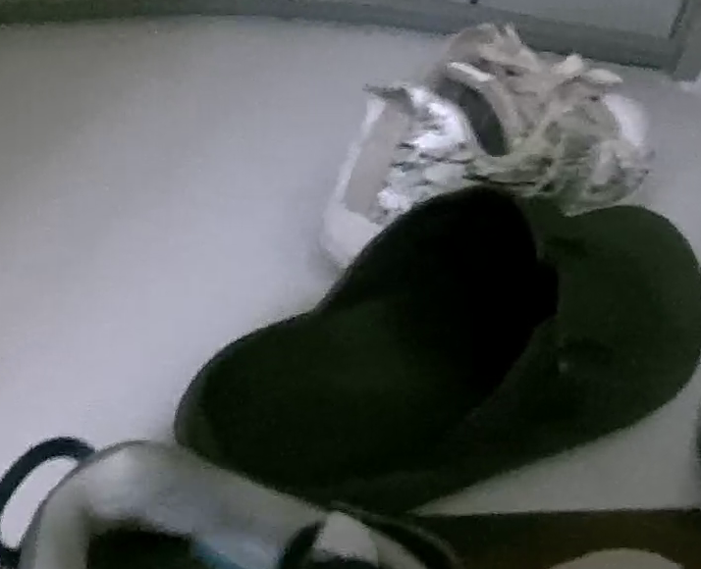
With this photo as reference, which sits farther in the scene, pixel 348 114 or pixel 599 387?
pixel 348 114

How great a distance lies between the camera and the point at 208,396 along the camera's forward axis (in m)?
0.275

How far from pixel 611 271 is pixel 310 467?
151 millimetres

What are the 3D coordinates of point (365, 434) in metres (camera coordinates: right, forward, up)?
(0.006, 0.286, -0.059)

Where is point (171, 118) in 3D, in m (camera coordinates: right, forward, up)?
(-0.120, 0.483, 0.118)

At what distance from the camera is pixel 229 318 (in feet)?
1.161

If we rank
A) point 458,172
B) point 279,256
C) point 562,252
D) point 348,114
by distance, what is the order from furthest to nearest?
1. point 348,114
2. point 279,256
3. point 458,172
4. point 562,252

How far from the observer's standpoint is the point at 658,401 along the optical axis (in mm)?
322

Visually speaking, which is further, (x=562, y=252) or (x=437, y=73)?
(x=437, y=73)

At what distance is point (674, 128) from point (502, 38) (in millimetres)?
280

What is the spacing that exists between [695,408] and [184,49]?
0.454 m

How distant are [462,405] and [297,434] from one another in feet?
0.225

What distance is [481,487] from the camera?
0.297 meters

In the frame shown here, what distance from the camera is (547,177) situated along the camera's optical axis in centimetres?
36.2

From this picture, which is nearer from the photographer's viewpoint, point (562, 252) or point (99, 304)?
point (562, 252)

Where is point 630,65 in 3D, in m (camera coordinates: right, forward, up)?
(0.270, 0.672, 0.232)

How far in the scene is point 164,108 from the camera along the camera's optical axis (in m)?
0.492

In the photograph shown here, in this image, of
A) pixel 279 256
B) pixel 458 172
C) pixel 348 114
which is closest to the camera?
pixel 458 172

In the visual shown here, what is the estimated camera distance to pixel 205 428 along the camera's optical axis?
0.867 ft

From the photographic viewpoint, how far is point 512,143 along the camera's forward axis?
356mm

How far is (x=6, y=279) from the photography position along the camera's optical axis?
1.179 ft

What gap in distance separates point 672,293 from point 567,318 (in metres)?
0.094

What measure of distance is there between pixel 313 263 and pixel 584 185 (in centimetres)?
16.0
